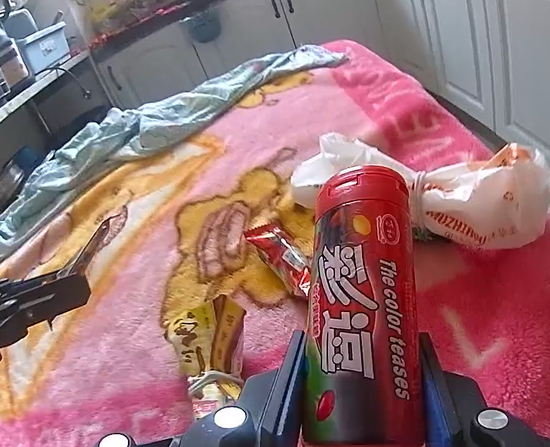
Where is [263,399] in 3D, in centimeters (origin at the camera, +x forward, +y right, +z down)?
(9.0, -0.4, 4.3)

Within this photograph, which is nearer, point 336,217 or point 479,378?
point 336,217

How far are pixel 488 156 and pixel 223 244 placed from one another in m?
0.24

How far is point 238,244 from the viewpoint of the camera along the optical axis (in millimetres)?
331

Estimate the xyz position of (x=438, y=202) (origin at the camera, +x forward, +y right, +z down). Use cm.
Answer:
(21.8, 9.7, -1.4)

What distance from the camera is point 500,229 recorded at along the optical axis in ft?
0.64

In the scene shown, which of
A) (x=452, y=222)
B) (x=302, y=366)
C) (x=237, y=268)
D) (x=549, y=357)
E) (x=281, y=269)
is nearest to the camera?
(x=302, y=366)

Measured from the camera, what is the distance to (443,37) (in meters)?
1.16

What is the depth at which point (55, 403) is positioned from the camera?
273 millimetres

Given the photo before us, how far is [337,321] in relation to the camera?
0.332ft

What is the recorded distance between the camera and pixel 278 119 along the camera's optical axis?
1.649ft

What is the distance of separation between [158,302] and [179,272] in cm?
3.4

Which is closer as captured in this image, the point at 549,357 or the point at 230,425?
the point at 230,425

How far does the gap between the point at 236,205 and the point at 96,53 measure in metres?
1.57

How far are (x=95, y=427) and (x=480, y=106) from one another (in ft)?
4.28

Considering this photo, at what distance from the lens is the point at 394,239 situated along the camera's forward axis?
113 millimetres

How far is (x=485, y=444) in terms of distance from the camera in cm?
6.3

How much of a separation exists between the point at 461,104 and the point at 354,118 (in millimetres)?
1047

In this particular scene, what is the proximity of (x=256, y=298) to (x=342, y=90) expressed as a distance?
345 millimetres

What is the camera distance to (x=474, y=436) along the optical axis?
65 mm

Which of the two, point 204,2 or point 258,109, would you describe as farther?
point 204,2

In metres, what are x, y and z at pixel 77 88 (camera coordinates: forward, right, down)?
(1.571, -0.940, -0.619)

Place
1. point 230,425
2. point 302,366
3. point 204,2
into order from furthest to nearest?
1. point 204,2
2. point 302,366
3. point 230,425
